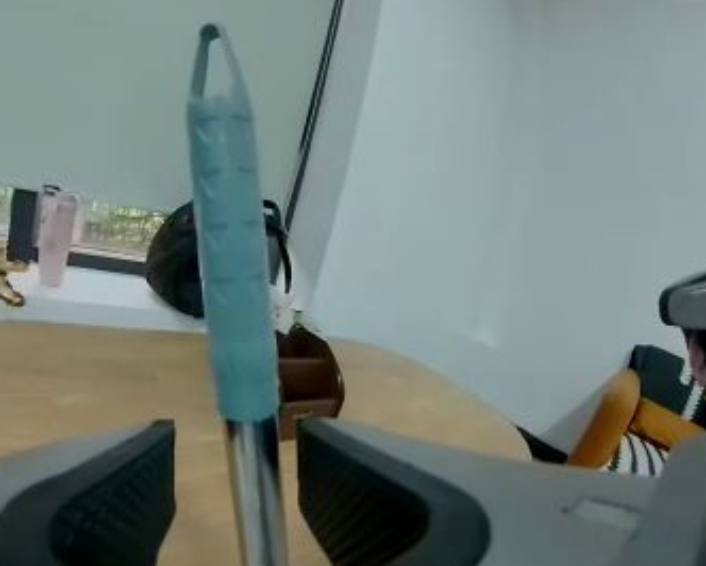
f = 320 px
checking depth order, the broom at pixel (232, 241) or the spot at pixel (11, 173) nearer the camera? broom at pixel (232, 241)
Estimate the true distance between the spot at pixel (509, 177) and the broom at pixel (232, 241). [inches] 74.3
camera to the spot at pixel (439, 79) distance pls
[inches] 47.0
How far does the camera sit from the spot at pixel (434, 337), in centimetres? 164.9
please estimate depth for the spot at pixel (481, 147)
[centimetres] 148.7
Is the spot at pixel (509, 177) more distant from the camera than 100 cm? yep
